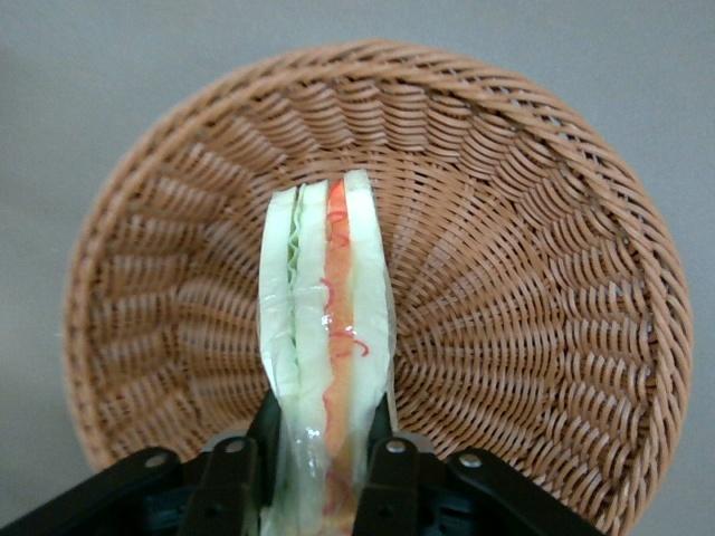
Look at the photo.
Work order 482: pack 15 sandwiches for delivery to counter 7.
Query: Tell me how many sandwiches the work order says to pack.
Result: The work order says to pack 15 sandwiches.
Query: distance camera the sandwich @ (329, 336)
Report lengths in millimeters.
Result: 148 mm or so.
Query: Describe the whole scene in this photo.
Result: A black gripper holds a wrapped sandwich with white bread and green and orange-red fillings. Beneath it is a round, brown woven basket resting on a plain grey surface.
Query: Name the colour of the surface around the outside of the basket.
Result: Grey
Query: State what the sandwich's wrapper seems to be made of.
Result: Clear plastic film
